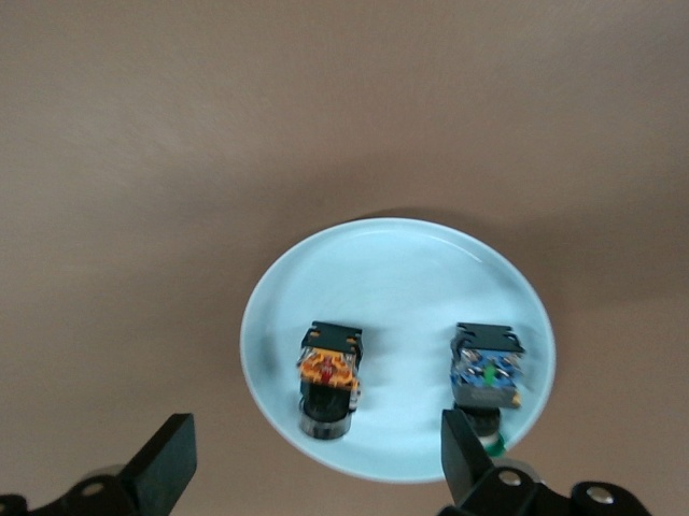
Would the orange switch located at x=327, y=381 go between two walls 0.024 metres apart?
nope
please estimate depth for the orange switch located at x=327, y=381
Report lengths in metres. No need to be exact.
Somewhere near 0.24 metres.
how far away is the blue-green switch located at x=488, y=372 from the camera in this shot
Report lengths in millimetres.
It's roughly 229 millimetres from the lens.
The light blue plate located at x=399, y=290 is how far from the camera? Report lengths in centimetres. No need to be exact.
About 25 centimetres.
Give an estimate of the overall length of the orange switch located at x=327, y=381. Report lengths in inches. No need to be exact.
About 3 inches.
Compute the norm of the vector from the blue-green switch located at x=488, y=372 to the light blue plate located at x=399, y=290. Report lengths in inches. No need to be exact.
I get 3 inches.
